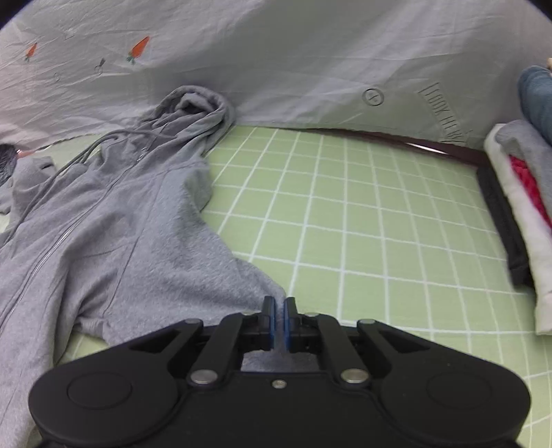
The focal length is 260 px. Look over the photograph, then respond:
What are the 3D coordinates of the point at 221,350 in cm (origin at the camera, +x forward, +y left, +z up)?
(6.8, 1.7, -3.2)

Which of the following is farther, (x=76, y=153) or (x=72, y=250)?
(x=76, y=153)

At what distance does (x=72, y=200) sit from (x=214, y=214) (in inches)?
8.68

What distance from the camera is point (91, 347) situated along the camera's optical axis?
141 mm

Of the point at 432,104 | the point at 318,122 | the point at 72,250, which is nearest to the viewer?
the point at 72,250

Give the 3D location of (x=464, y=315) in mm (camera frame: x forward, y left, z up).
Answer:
(176, -160, -67)

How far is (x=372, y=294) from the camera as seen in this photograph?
0.20m

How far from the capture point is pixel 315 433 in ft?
0.13

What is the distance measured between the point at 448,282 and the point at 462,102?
283 millimetres

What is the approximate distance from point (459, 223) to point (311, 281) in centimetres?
20.4

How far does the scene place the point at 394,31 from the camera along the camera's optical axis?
246mm

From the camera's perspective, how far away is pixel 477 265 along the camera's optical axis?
0.699 ft

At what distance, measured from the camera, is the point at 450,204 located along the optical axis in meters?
0.28

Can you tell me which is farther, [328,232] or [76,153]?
[76,153]

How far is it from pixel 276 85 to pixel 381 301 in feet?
1.20

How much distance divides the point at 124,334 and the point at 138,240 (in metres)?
0.10

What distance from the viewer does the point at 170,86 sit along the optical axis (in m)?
0.41

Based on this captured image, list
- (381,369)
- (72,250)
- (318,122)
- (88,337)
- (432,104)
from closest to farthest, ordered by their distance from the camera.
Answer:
(381,369), (88,337), (72,250), (432,104), (318,122)

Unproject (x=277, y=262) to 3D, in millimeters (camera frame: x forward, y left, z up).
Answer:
(219, 4, -19)

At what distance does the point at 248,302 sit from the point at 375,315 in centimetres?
9.8

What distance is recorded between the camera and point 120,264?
0.19 metres

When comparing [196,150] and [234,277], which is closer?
[234,277]

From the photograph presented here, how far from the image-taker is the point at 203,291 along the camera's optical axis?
0.16m
